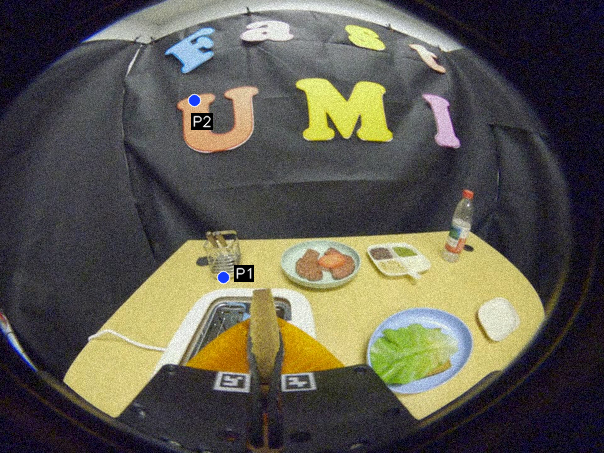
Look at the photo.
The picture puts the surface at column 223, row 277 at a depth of 46.8 centimetres.
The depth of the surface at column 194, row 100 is 57.2 centimetres.
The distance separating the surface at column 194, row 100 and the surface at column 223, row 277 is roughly 77.6 centimetres.
